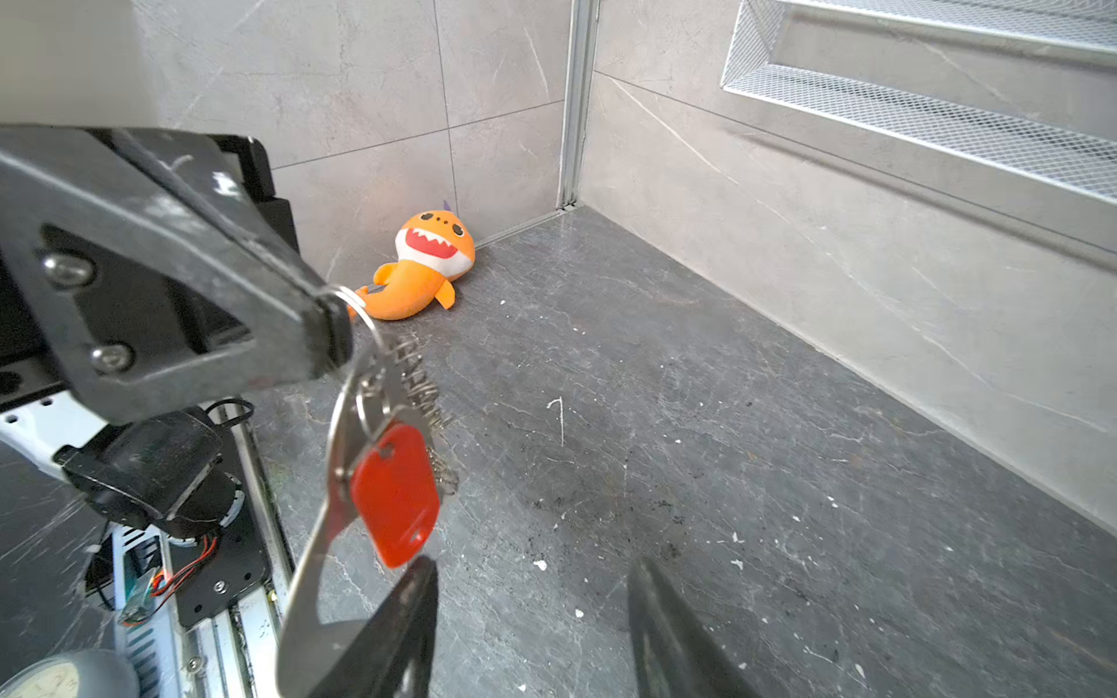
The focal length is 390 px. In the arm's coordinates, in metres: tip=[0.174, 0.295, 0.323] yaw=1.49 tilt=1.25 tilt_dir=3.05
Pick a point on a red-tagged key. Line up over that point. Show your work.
Red-tagged key: pixel (397, 492)
Where the gripper would land: below the picture
Gap right in the picture ≈ -0.033 m
Gap up in the picture ≈ 0.013 m
Picture right, in the arm's axes = (cos(yaw), sin(yaw)) = (cos(1.49), sin(1.49)) = (0.081, 0.997)
Picture up, in the arm's axes = (-sin(yaw), cos(yaw)) = (-0.997, 0.081)
Move = gap right * picture right + gap up * picture up = -0.033 * (0.081, 0.997) + 0.013 * (-0.997, 0.081) = (-0.016, -0.032) m
Target = tip + move = (0.174, 0.295) + (-0.016, -0.032) = (0.158, 0.263) m
Distance to move = sqrt((-0.016)^2 + (-0.032)^2) = 0.036 m
Lined up already (within 0.02 m)? 0.036 >= 0.02, so no
